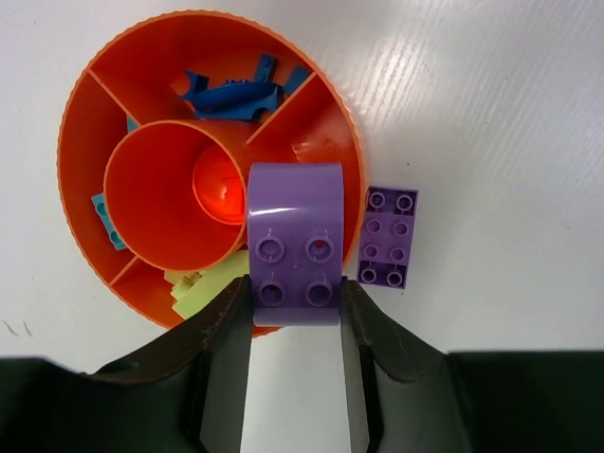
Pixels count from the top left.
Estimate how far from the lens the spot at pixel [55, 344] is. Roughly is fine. 0.35 meters
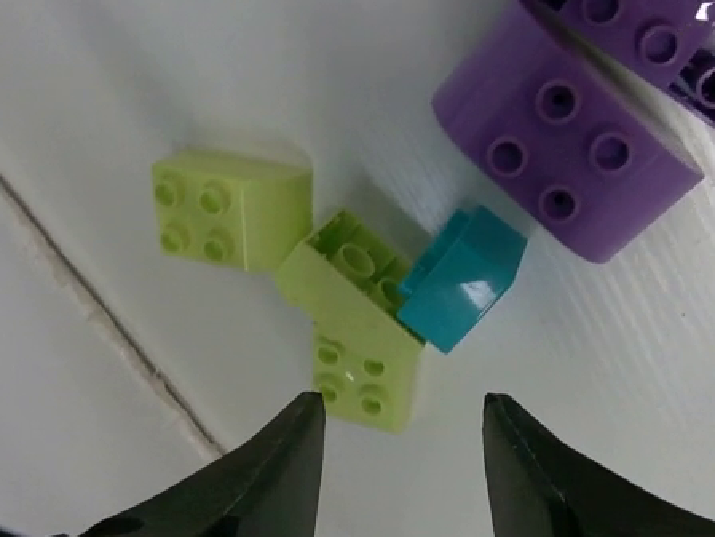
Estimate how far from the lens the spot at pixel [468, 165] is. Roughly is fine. 0.19 meters
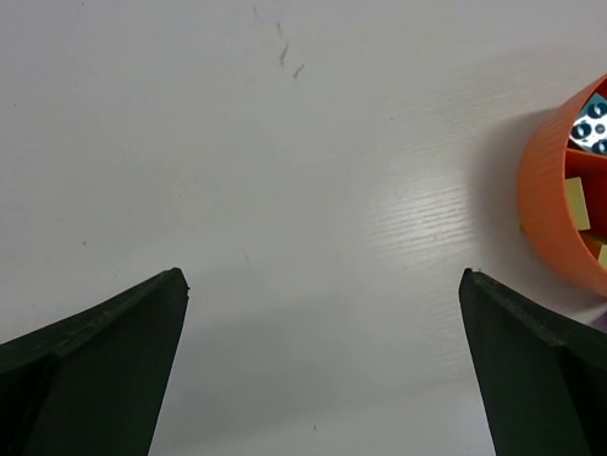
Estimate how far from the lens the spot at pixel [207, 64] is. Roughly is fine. 0.36 meters
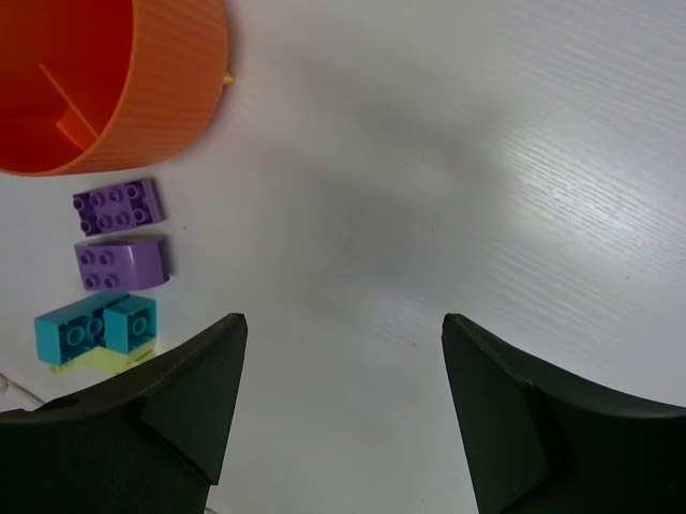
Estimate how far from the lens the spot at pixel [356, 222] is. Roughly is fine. 0.26 meters
